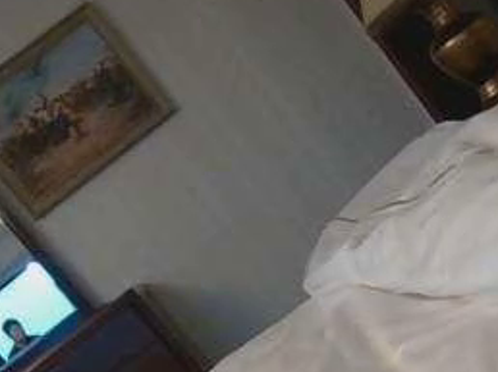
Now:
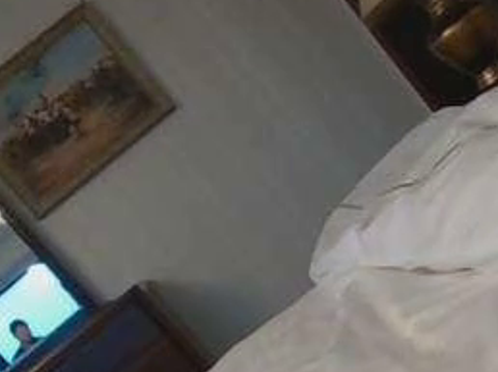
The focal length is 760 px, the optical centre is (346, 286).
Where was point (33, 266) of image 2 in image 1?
[30, 265]
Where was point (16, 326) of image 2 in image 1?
[9, 325]
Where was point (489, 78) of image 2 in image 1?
[491, 90]
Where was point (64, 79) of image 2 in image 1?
[65, 80]
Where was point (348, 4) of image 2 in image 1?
[351, 11]
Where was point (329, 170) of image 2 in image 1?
[329, 177]
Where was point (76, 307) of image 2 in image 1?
[71, 308]
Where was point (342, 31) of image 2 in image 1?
[346, 38]
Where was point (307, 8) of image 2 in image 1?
[311, 14]
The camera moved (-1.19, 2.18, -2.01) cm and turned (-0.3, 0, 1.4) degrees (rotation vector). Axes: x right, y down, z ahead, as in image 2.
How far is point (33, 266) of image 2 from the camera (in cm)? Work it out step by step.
In image 1: (30, 265)
Lens distortion: small
Without the rotation = (30, 265) rotated by (0.3, 0, -1.4) degrees = (29, 269)
Shift in x = 29 − 33 = -4 px, too small to triangulate
Depth ≈ 332.7 cm
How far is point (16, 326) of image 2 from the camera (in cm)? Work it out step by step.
In image 1: (9, 325)
Lens distortion: small
Without the rotation = (9, 325) rotated by (0.3, 0, -1.4) degrees = (10, 329)
Shift in x = 10 − 16 = -6 px, too small to triangulate
Depth ≈ 332.0 cm
